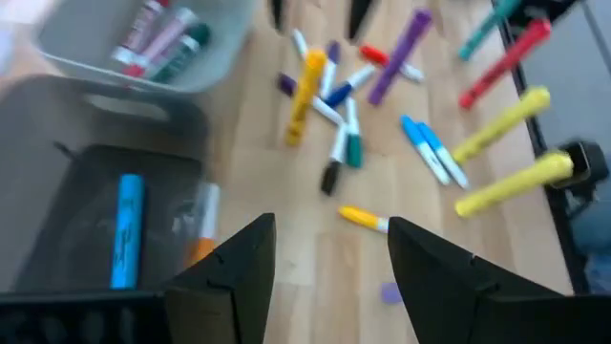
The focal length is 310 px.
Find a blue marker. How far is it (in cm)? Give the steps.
Location: (124, 229)
Opposite edges: (116, 231), (140, 233)
Apparent size = √((140 - 116)² + (233 - 231)²) = 24 px
Physical size ≈ 1.8 cm
Depth = focal length · physical size / apparent size = 310 · 1.8 / 24 = 23.2 cm
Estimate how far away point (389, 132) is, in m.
0.35
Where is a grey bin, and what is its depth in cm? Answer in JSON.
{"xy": [163, 38], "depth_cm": 32.7}
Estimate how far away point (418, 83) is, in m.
0.39
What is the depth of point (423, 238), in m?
0.09
